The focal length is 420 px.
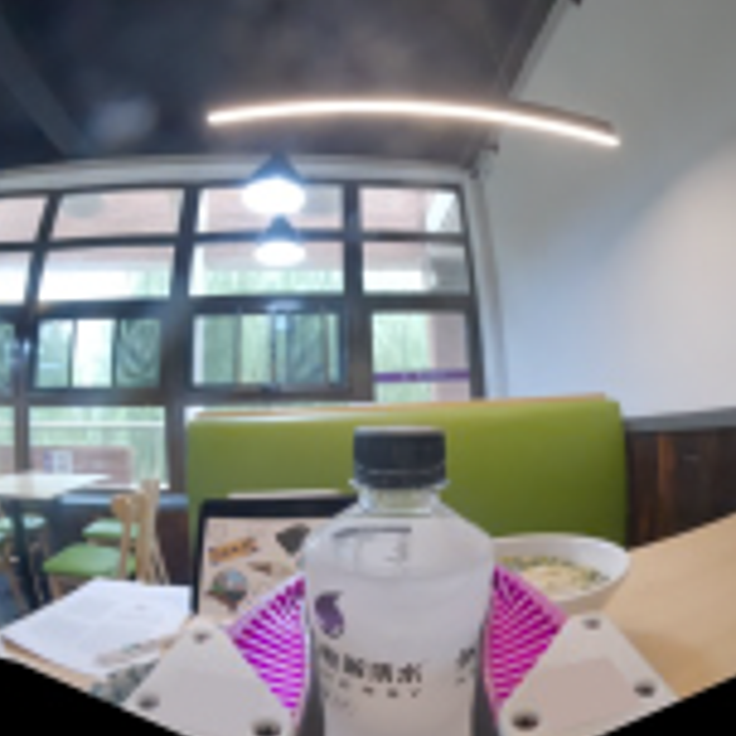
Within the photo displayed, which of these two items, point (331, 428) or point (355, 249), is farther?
point (355, 249)

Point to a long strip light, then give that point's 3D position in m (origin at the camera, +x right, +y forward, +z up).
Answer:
(409,108), at (0.105, 1.047, 0.749)

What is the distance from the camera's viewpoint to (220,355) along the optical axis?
2971 mm

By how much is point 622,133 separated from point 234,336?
9.040 ft

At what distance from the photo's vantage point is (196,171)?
9.740 ft

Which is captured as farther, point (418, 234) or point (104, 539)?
point (418, 234)

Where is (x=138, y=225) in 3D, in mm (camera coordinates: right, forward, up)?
(-1866, 2911, 1180)

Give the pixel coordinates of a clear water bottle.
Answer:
(399, 588)

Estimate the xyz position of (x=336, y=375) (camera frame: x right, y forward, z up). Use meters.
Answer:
(-0.232, 3.103, -0.050)

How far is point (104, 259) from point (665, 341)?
11.947 ft

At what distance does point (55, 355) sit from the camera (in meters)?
2.60

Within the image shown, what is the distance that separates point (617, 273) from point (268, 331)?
2.34 m

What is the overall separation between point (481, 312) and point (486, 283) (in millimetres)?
234

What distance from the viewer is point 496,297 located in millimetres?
3049

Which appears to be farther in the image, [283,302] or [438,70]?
[283,302]

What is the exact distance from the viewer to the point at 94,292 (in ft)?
9.04

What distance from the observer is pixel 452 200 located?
3.47 metres

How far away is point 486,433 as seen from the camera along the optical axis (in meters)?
1.14

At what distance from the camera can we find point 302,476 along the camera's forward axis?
43.94 inches
